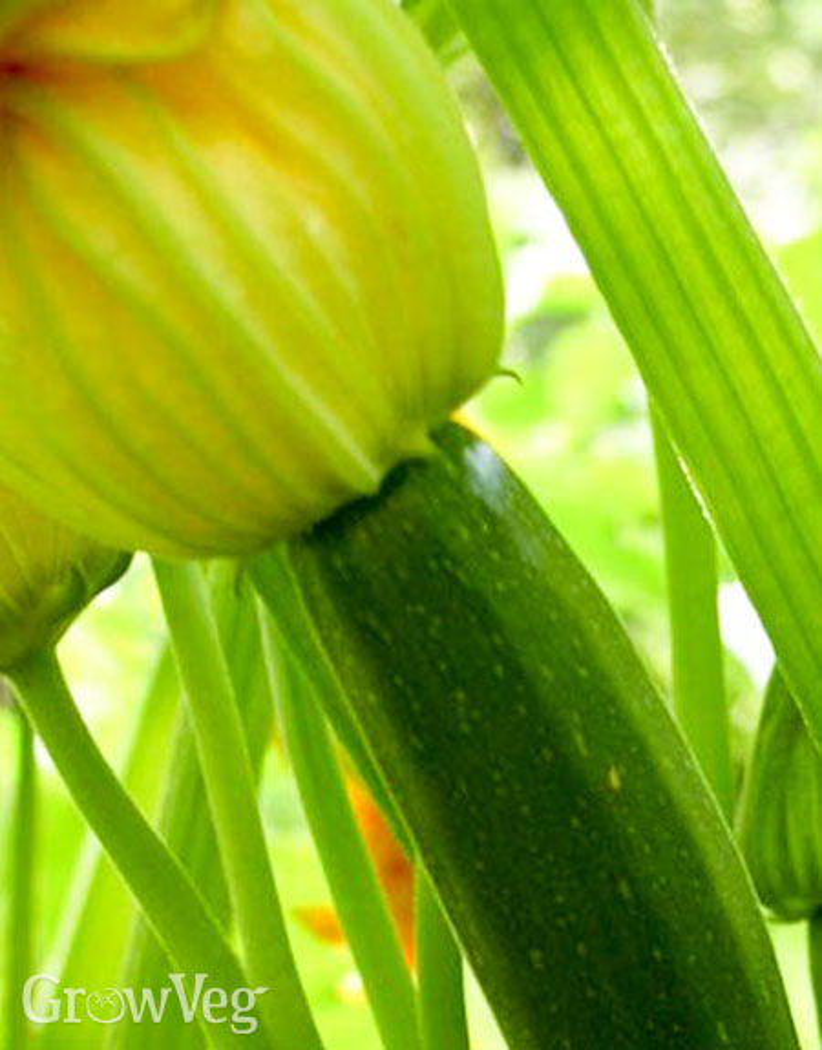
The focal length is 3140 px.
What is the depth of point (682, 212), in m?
0.558
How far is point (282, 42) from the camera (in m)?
0.500
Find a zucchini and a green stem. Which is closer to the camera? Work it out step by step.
Zucchini: at (537, 769), depth ≈ 54.2 cm
Green stem: at (696, 625), depth ≈ 66.0 cm
Comparison: 54.2 < 66.0
Closer to the camera: zucchini
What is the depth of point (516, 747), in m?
0.542
